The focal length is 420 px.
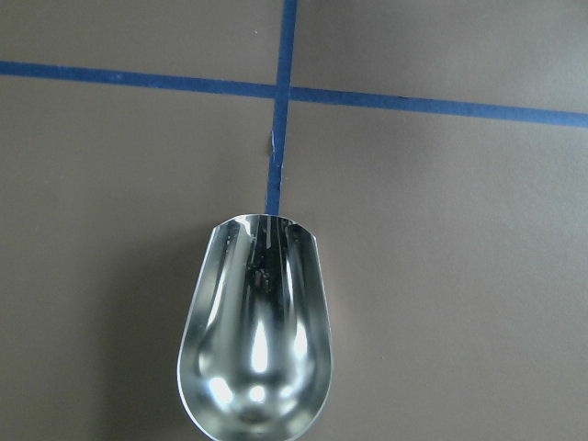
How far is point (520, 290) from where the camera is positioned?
315mm

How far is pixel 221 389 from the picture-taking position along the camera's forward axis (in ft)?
0.914

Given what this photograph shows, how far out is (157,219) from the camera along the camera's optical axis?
31.0cm

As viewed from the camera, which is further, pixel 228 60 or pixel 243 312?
pixel 228 60

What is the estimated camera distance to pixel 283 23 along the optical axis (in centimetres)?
31.3

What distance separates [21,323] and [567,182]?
415mm

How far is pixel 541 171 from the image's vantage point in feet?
1.038

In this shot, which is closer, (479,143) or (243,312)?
(243,312)

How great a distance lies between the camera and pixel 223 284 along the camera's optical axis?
0.286m

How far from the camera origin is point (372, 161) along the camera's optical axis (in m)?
0.314

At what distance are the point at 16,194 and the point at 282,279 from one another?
0.204 m

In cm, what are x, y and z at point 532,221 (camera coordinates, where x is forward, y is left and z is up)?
(31.6, -17.7, -0.2)

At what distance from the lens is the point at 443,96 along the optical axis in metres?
0.315

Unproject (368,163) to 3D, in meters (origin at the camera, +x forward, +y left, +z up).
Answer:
(0.313, -0.054, 0.041)

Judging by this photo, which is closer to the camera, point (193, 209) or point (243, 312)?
point (243, 312)

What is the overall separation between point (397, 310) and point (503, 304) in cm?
7.9

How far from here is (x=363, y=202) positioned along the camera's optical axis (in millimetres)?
313

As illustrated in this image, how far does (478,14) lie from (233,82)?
189 millimetres

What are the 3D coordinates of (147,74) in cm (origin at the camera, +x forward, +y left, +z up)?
(31.1, 10.8, 10.6)

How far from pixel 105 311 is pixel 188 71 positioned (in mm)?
186

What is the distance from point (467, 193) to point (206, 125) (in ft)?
0.653
